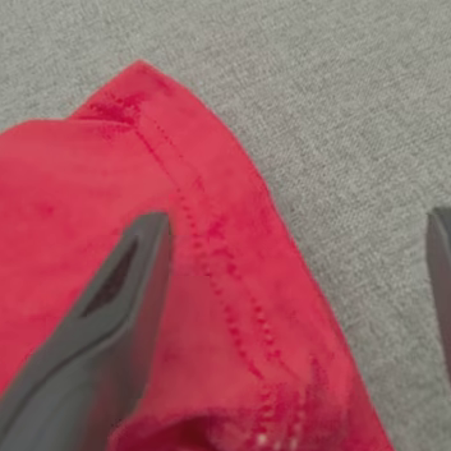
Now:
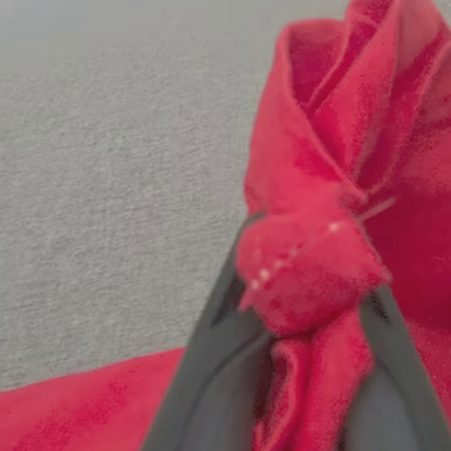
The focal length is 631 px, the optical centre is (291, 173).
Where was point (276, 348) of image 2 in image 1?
moved
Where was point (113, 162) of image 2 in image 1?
out of view
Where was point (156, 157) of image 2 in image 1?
out of view
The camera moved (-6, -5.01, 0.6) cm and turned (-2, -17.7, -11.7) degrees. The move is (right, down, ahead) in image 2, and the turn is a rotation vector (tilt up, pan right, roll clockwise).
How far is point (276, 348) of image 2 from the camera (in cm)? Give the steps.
In image 1: it moved, so can't triangulate
Depth by eye: about 7.7 cm
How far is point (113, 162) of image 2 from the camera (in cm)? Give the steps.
In image 1: out of view, so can't triangulate
Depth by eye: about 26.8 cm
